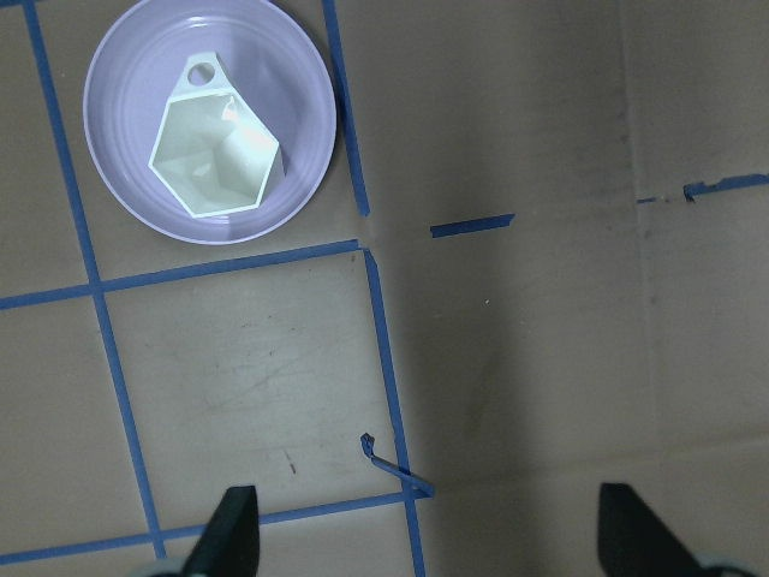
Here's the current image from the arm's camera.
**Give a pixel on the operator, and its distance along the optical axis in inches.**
The camera can't see the operator from here.

**How far is it from the fingertips to the plate at [300, 83]? Roughly is fine. Tell me briefly.**
15 in in a straight line.

